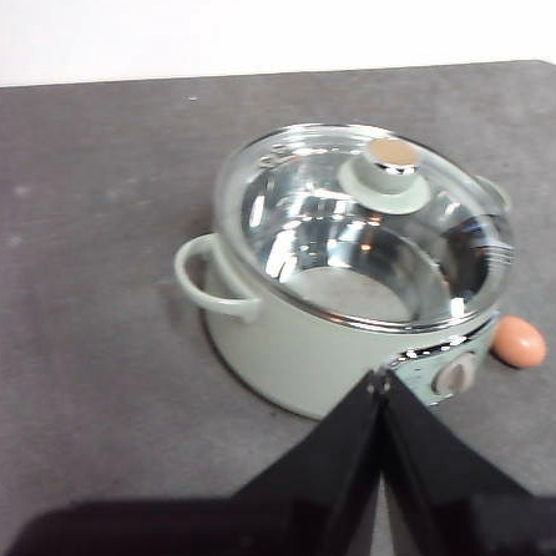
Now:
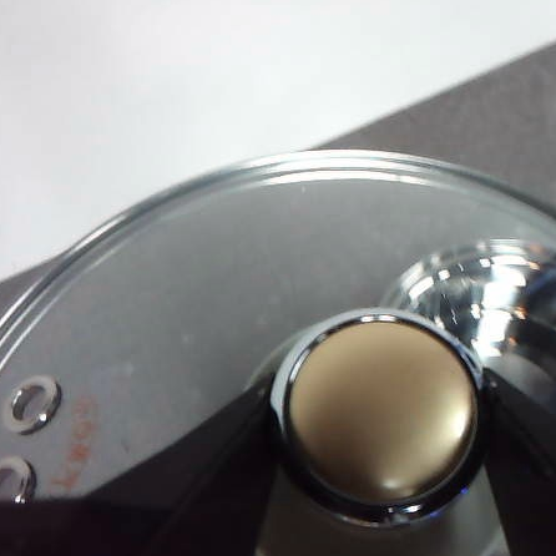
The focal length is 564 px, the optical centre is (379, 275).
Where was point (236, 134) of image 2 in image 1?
[133, 25]
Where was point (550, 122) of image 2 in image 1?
[439, 116]
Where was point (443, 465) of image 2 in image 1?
moved
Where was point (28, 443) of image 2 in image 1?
out of view
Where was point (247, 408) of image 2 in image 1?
on the gripper
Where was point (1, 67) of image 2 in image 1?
out of view
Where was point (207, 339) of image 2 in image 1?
out of view
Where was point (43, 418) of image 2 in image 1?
out of view
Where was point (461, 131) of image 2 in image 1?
[359, 102]
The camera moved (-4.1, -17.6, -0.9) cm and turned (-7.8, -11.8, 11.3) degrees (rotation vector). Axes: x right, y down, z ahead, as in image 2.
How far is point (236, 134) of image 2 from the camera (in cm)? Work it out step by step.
In image 1: (133, 25)
Lens distortion: small
Corrected for the turn = (133, 25) rotated by (7.8, 11.8, -11.3) degrees = (200, -7)
Disparity in y = -7 − 134 = -141 px
Pixels from centre = -7 − 275 = -282 px
Depth = (focal length × move down − pixels from centre × move ahead) ÷ disparity = (564 × (-17.6) − (-282) × (-0.9)) ÷ (-141) = (-9926.4 − 253.8) ÷ (-141) = -10180.2 ÷ (-141) = 72.2 cm
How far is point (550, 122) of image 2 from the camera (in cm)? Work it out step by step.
In image 1: (439, 116)
Lens distortion: small
Corrected for the turn = (439, 116) rotated by (7.8, 11.8, -11.3) degrees = (522, -1)
Disparity in y = -1 − 122 = -123 px
Pixels from centre = -1 − 275 = -276 px
Depth = (focal length × move down − pixels from centre × move ahead) ÷ disparity = (564 × (-17.6) − (-276) × (-0.9)) ÷ (-123) = (-9926.4 − 248.4) ÷ (-123) = -10174.8 ÷ (-123) = 82.7 cm
